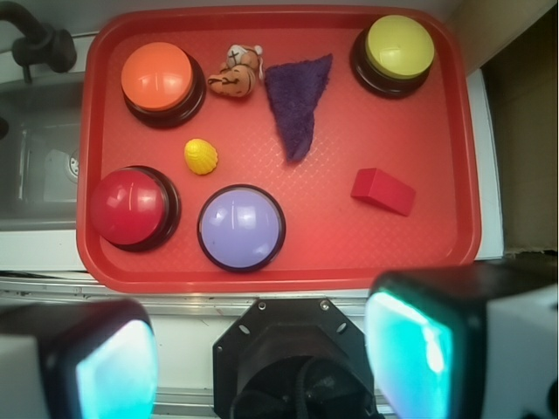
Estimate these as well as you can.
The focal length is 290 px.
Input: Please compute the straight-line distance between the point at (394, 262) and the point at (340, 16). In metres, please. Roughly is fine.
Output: 0.27
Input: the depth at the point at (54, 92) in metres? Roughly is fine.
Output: 0.31
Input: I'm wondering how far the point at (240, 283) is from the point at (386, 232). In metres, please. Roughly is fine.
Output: 0.16
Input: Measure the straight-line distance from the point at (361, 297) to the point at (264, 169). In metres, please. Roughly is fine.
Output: 0.17
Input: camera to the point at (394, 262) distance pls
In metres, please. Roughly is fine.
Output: 0.30
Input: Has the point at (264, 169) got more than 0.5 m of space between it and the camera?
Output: No.
